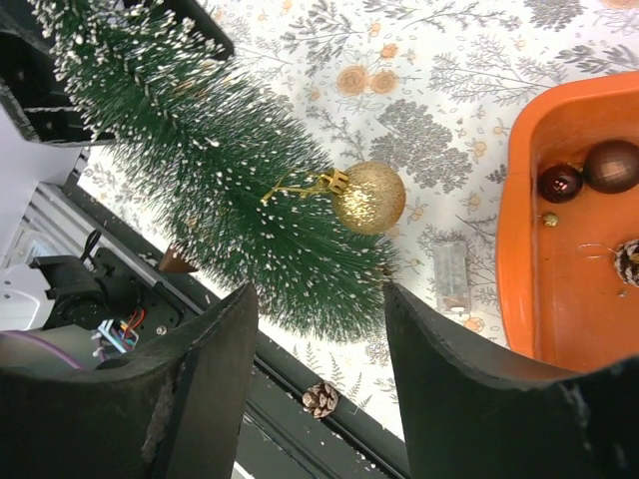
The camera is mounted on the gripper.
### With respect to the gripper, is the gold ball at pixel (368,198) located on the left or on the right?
For the gold ball at pixel (368,198), it's right.

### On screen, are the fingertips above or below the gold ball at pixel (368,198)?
The fingertips appear below the gold ball at pixel (368,198) in the photo.

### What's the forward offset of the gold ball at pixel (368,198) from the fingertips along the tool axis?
Approximately 2.2 inches.

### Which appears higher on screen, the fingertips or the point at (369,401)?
The fingertips are higher in the photo.

